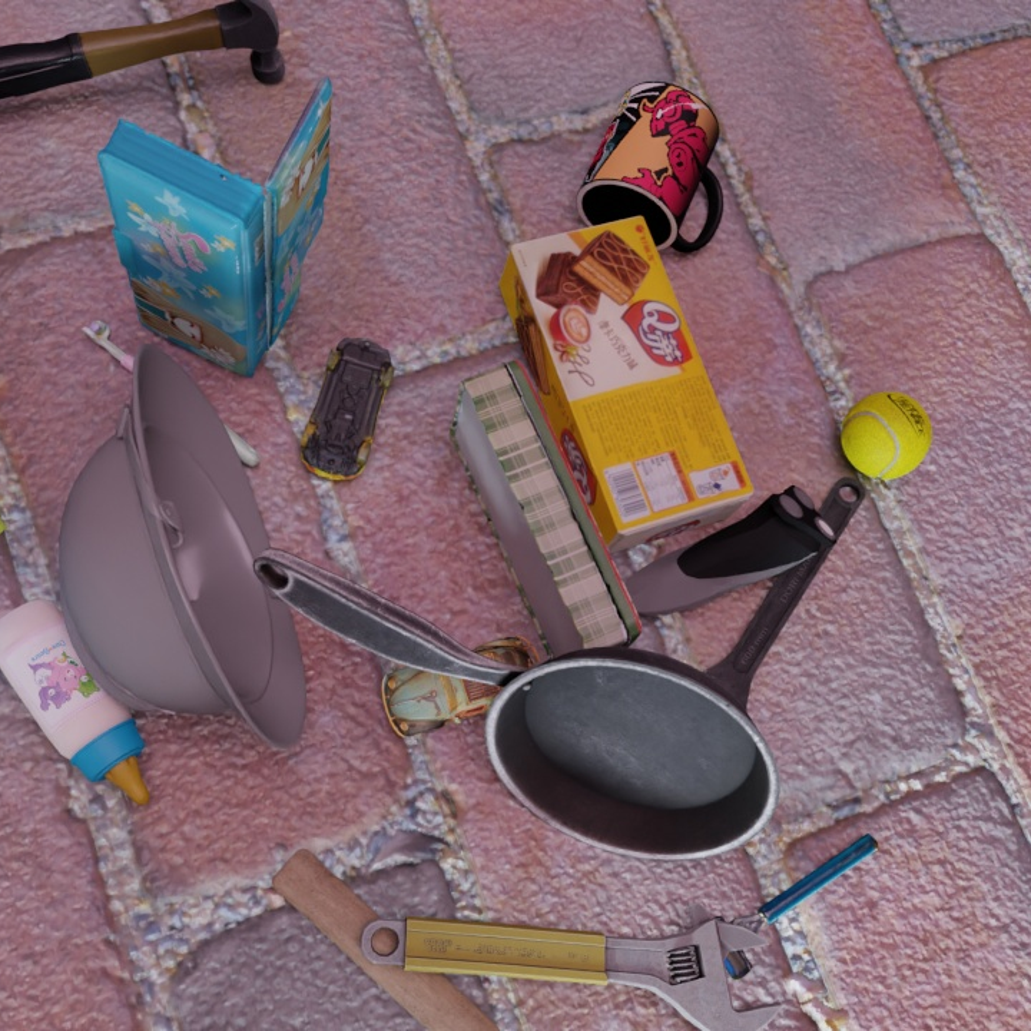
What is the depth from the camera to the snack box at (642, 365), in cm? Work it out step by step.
Edge pixels: (557, 233), (678, 528)
True size parallel to the image plane ≈ 23.4 cm
Apparent size = √((678 − 557)² + (528 − 233)²) = 319 px
Focal length ≈ 1310 px
Depth = focal length × true size / apparent size = 1310 × 23.4 / 319 = 96.1 cm
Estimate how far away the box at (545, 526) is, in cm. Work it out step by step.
Edge pixels: (474, 376), (600, 646)
True size parallel to the image plane ≈ 20.2 cm
Apparent size = √((600 − 474)² + (646 − 376)²) = 298 px
Depth = focal length × true size / apparent size = 1310 × 20.2 / 298 = 88.8 cm
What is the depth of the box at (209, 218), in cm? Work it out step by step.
Edge pixels: (325, 80), (241, 375)
True size parallel to the image plane ≈ 19.8 cm
Apparent size = √((325 − 241)² + (375 − 80)²) = 307 px
Depth = focal length × true size / apparent size = 1310 × 19.8 / 307 = 84.5 cm
